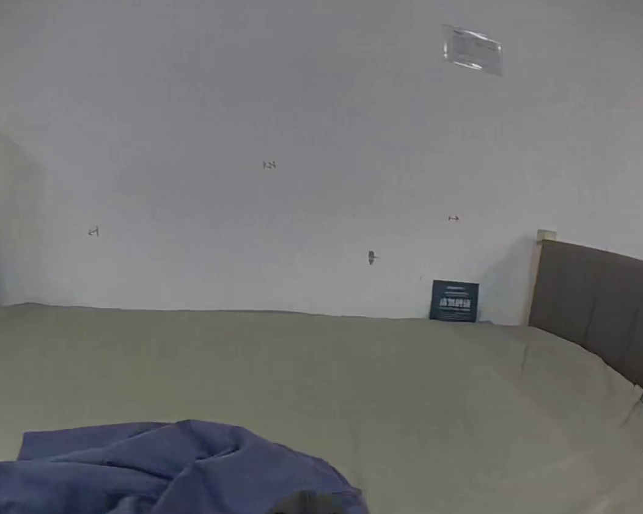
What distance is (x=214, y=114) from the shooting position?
107.1 centimetres

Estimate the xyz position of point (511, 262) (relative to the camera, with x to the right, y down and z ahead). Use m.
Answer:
(0.677, -0.011, 1.141)

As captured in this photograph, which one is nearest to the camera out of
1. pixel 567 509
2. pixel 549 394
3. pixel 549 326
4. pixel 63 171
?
pixel 567 509

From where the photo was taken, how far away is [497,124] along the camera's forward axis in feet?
3.590

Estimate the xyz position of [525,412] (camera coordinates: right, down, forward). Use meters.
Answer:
(0.359, 0.248, 0.490)

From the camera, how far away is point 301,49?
1.054 m

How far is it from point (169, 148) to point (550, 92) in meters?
1.381

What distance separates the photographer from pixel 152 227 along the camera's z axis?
1099 mm

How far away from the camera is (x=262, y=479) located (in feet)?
0.879

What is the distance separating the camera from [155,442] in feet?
1.008

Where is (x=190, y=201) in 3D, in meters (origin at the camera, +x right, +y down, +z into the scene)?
(-0.424, -0.198, 1.096)

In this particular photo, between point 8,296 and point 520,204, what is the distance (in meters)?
2.068

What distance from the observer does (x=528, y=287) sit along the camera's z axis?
3.723 feet

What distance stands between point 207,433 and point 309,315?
0.721m

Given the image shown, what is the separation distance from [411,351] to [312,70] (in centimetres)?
91.8

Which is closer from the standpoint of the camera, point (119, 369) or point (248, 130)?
point (119, 369)

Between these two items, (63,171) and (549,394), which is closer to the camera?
(549,394)

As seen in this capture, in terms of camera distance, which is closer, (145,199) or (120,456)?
(120,456)

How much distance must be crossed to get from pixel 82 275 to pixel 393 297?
113.3 centimetres

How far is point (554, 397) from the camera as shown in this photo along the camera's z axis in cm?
53.3

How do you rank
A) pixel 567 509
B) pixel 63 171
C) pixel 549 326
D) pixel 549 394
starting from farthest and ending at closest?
pixel 63 171 > pixel 549 326 > pixel 549 394 > pixel 567 509

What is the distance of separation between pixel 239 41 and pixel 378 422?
1.200 meters

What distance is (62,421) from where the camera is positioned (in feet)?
1.268
